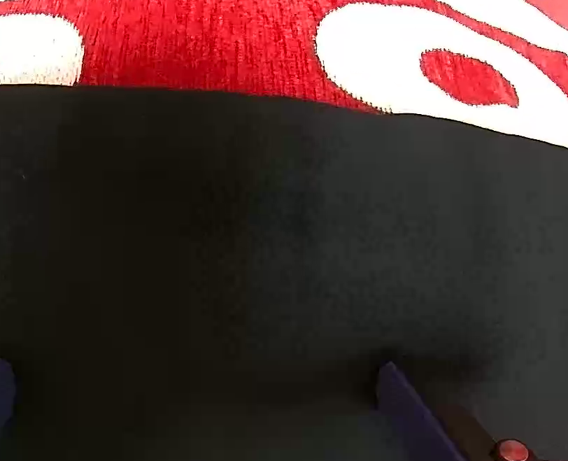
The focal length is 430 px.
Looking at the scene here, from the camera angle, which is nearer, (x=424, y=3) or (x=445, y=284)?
(x=445, y=284)

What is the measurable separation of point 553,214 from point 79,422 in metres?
0.166

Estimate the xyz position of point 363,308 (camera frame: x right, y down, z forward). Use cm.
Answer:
(2.2, 2.1, 11.6)

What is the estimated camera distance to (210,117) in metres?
0.115

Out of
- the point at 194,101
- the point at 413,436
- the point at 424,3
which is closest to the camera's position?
the point at 413,436

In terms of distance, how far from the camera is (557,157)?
144 millimetres

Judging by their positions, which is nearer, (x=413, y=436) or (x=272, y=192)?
(x=413, y=436)

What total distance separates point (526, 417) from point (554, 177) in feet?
0.278

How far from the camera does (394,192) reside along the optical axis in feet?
0.407

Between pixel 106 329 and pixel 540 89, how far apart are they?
18.3 cm

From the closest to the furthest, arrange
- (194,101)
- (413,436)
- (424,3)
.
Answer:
(413,436) < (194,101) < (424,3)

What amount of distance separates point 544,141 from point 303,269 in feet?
0.368

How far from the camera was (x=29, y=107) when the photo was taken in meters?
0.108

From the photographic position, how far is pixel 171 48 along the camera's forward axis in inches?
5.10

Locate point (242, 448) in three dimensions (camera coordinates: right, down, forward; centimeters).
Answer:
(-0.9, 5.6, 10.1)

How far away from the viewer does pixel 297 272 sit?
11.4 centimetres

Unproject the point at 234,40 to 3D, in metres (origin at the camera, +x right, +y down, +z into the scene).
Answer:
(-0.014, -0.063, 0.134)

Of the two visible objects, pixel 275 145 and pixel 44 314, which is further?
pixel 275 145

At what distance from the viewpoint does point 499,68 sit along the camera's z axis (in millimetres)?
150

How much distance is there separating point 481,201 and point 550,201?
35mm

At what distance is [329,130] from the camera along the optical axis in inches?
4.82

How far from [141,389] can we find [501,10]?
0.207 metres

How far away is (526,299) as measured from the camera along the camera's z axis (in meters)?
0.127
